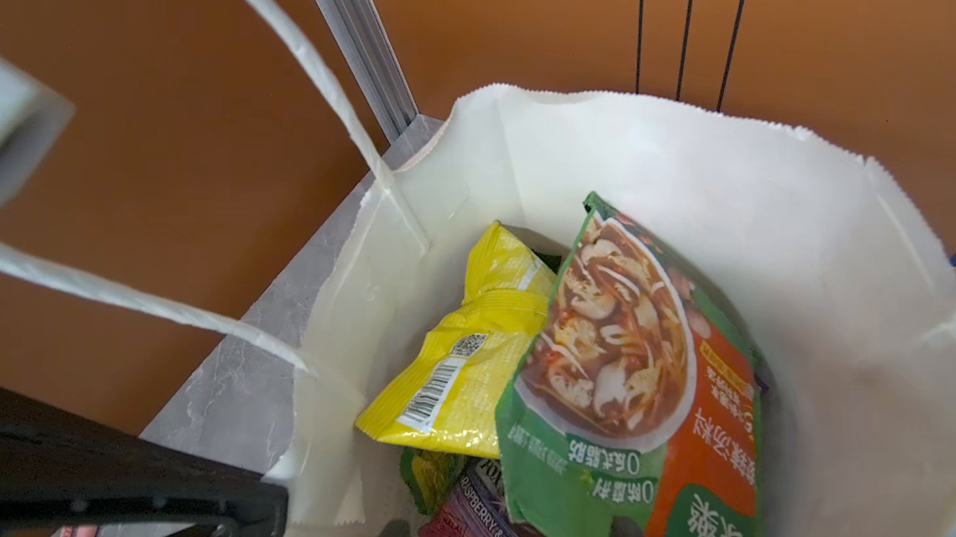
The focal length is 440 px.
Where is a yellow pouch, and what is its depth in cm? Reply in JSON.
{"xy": [433, 411], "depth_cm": 18.5}
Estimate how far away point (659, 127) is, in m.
0.17
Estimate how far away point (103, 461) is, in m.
0.10
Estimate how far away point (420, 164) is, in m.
0.19
